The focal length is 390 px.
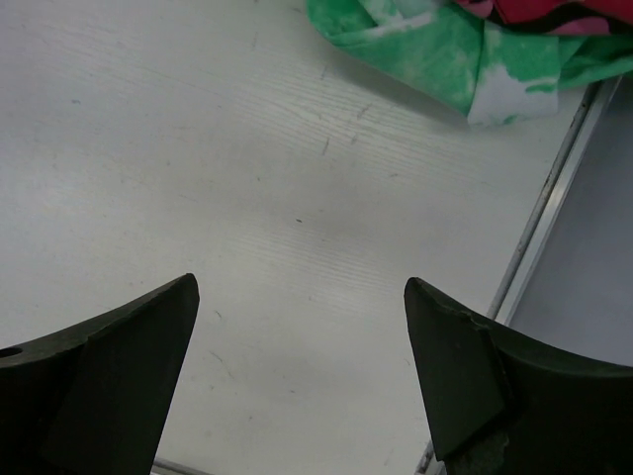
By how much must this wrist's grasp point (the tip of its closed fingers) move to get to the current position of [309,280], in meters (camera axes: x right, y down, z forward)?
(0.003, 0.020, 0.208)

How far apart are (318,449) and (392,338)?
14.7cm

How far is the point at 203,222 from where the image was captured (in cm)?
35.3

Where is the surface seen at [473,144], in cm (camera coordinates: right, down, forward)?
(13.5, -8.1, 32.1)

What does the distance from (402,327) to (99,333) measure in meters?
0.310

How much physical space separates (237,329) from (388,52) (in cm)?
27.3

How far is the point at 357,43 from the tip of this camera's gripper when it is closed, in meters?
0.159

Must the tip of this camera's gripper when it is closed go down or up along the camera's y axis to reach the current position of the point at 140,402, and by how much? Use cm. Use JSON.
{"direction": "down", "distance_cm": 2.7}

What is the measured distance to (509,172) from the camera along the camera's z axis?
32.4 centimetres

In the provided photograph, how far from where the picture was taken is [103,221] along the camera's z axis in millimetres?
359

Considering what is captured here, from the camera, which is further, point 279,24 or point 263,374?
point 263,374

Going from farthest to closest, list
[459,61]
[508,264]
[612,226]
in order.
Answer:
[508,264], [612,226], [459,61]

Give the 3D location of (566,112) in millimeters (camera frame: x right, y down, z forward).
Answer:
(208, -105, 310)

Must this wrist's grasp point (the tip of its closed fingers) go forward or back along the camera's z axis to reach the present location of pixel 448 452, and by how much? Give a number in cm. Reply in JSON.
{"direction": "back", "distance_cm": 4.8}

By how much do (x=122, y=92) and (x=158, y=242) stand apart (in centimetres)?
13.5

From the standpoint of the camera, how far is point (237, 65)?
32.0cm

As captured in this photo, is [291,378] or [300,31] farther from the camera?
[291,378]

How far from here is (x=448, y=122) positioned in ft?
1.043

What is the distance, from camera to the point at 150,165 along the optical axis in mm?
344

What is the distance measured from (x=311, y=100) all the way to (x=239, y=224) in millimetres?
125

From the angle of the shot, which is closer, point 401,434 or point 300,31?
point 300,31

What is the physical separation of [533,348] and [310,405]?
34.2 cm

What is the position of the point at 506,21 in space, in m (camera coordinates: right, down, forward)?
(0.106, -0.119, 0.206)

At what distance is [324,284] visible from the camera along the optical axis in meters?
0.357

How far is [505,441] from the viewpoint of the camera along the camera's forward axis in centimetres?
7.2

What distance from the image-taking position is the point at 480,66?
0.751 feet

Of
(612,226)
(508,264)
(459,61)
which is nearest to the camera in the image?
(459,61)
